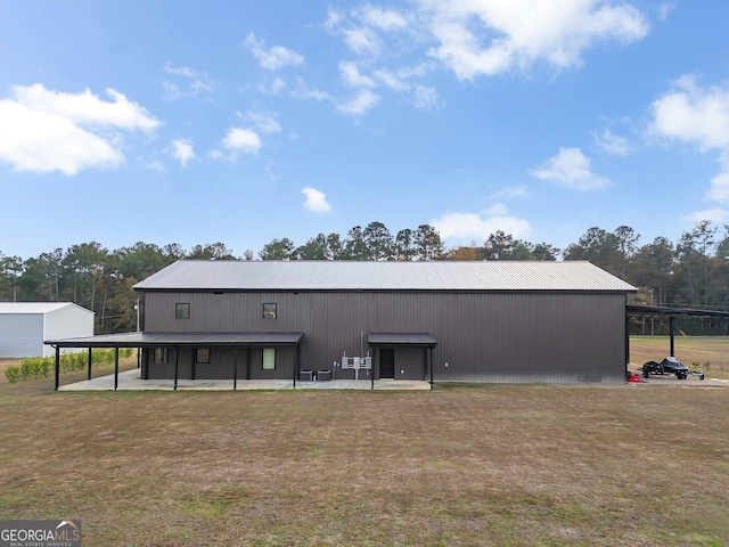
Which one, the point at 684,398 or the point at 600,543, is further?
the point at 684,398

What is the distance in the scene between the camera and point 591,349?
2455cm

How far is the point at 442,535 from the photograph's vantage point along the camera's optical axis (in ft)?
22.9

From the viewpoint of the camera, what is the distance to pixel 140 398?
61.7ft

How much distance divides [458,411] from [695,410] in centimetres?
1008

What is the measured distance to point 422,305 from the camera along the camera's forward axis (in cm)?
2489

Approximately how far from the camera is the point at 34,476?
9453 millimetres

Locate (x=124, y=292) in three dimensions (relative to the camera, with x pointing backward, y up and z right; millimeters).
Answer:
(-70188, -3246, -41417)

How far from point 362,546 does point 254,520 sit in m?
2.18

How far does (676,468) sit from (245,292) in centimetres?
2148

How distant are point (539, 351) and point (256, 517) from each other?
21.0 meters

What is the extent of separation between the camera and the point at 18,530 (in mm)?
7012

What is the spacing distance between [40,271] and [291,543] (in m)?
95.6

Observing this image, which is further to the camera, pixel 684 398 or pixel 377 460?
pixel 684 398

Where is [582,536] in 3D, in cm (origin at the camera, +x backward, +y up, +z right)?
(-700, -452, 376)

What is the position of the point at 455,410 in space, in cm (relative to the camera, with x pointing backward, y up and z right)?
(-1636, -553, 365)

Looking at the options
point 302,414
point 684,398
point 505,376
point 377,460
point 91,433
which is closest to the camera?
point 377,460

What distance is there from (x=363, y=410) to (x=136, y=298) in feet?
216

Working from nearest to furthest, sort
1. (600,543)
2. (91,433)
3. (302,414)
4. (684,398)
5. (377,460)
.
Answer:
(600,543) < (377,460) < (91,433) < (302,414) < (684,398)

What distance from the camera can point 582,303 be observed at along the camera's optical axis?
81.2 feet

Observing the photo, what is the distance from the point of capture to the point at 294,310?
81.7ft

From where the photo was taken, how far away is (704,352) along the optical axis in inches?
1767
